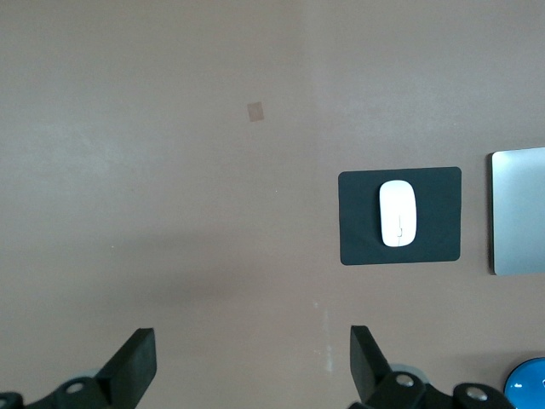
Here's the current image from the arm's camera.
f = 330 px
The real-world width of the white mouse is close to 2.3 inches.
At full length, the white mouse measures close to 4.3 inches.
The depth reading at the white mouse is 21.4 inches.
